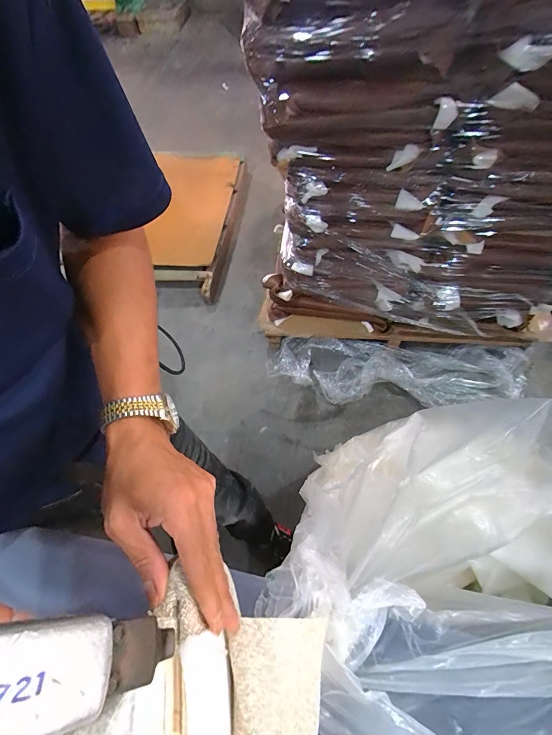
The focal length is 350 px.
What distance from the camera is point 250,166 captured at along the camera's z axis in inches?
93.85

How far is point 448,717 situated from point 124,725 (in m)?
0.312

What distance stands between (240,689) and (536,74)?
95.1cm

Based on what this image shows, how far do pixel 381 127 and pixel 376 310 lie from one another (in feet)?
1.792

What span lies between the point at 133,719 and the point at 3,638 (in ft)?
0.386

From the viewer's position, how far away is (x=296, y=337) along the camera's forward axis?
4.576 feet

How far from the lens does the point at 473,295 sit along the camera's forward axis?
1076mm

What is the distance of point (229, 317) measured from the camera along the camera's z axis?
157.9 centimetres

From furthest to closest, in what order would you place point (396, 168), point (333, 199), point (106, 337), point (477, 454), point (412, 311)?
point (412, 311) > point (333, 199) > point (396, 168) > point (477, 454) > point (106, 337)

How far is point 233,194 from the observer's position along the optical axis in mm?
1858

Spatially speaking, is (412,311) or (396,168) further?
(412,311)

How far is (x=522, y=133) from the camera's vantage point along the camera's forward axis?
739mm

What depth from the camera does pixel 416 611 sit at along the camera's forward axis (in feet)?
1.157

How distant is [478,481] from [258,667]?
1.640 ft

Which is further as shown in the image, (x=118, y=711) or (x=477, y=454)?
(x=477, y=454)

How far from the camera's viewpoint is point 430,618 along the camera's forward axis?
380mm

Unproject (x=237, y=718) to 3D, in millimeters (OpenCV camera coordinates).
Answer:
(-26, 236, 233)

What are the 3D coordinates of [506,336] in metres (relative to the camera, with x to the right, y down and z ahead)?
(0.801, -0.107, 1.203)

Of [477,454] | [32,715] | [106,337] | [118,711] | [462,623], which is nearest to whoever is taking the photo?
[32,715]

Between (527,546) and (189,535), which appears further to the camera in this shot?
(527,546)

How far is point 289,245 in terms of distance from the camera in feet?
3.860

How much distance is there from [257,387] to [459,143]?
3.134 ft

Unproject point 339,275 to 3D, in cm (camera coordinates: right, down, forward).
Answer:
(21.5, -31.2, 117.9)
